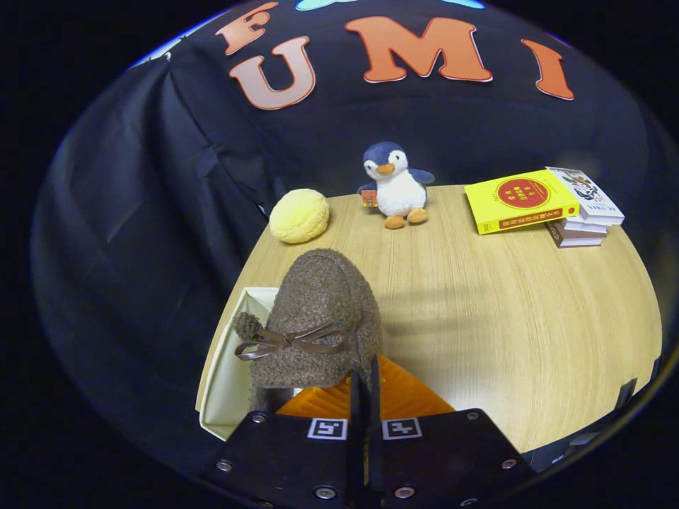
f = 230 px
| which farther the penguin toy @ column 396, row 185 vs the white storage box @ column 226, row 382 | The penguin toy. |
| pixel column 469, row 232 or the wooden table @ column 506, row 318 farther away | Pixel column 469, row 232. |
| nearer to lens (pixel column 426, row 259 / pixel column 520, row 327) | Pixel column 520, row 327. |
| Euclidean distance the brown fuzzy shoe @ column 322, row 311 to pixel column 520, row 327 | 360 mm. |
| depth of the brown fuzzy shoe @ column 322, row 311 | 141 mm. |
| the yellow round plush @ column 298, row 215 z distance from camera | 548 mm. |
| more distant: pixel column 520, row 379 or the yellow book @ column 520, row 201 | The yellow book @ column 520, row 201. |
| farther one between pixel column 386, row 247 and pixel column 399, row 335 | Pixel column 386, row 247. |
